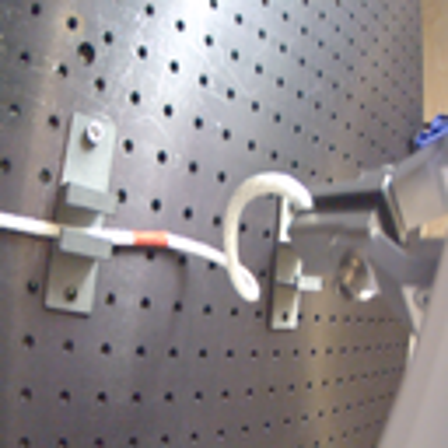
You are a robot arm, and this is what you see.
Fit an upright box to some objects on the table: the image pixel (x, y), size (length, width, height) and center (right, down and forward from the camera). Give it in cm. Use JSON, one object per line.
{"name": "gray metal bracket", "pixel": [85, 201], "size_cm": [8.8, 2.9, 2.9], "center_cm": [-7.9, -0.4, 19.7]}

